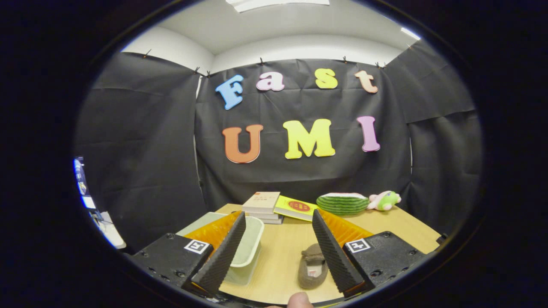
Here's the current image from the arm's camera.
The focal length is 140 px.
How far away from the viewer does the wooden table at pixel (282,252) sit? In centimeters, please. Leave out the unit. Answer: 42.3
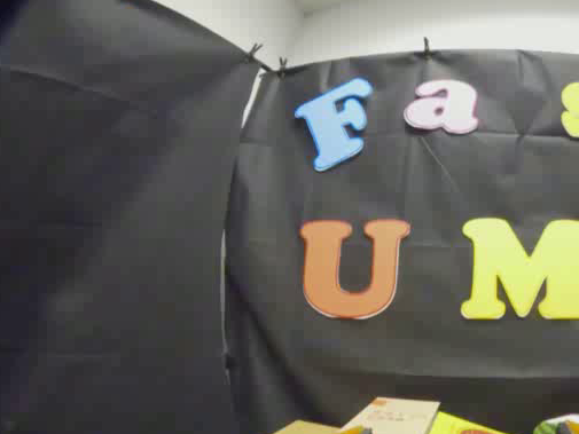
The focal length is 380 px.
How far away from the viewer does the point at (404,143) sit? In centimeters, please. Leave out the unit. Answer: 114.3
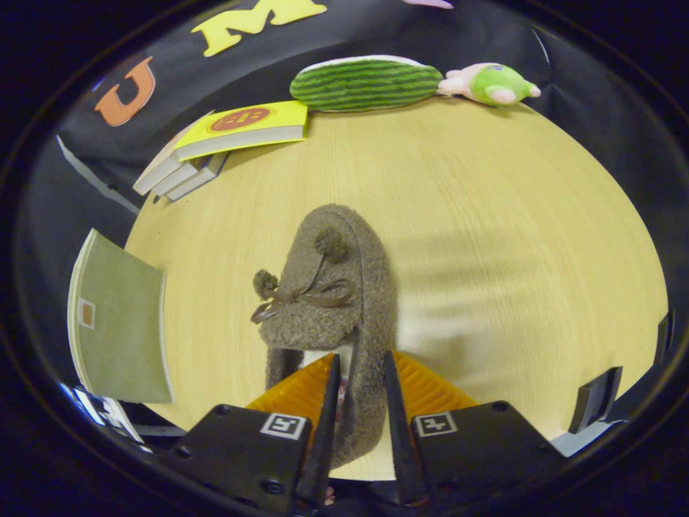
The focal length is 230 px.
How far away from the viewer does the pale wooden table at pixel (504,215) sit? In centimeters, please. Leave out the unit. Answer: 20.2
